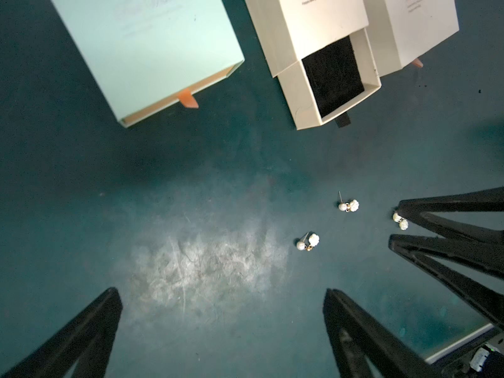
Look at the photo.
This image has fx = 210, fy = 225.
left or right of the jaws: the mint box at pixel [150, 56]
left

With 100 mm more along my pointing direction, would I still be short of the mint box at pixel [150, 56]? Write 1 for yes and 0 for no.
0

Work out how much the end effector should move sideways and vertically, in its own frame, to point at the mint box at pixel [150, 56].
42 mm left; 94 mm up

